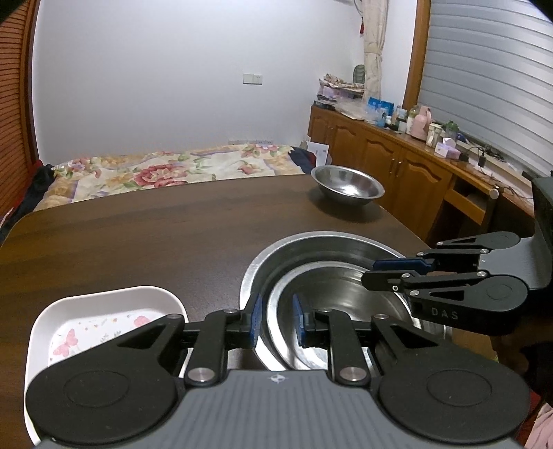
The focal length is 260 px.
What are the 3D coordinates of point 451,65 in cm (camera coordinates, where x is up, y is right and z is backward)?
(123.5, 121.6, -118.9)

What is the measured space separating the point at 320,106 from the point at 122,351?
2396 millimetres

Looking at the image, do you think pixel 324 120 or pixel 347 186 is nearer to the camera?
pixel 347 186

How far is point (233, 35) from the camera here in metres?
1.551

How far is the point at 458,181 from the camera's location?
1.060 metres

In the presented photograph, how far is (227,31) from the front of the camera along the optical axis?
1517 millimetres

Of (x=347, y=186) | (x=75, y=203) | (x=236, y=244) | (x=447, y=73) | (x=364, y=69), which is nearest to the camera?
(x=236, y=244)

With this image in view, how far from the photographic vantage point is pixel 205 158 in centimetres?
130.0

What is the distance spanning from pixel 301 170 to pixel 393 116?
1.035 m

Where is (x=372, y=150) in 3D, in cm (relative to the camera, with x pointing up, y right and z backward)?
(59.7, 62.1, -158.0)

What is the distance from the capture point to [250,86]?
1878 mm

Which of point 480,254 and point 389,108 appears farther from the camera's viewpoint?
point 389,108

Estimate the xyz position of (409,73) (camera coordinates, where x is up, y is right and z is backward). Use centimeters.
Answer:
(129.2, 101.1, -150.0)

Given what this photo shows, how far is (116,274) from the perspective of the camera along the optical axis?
0.244m

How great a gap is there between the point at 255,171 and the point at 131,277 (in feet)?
3.418

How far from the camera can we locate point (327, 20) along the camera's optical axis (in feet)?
5.508

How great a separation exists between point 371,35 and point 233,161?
1.694m

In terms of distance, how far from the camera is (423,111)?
1.346 metres

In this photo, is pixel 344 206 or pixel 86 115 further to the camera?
pixel 86 115

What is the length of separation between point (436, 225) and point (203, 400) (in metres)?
1.489

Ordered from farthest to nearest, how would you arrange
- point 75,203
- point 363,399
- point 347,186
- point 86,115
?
point 86,115 → point 347,186 → point 75,203 → point 363,399

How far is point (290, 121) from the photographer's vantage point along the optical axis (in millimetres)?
2210

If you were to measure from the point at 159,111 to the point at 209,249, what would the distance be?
195.0 centimetres
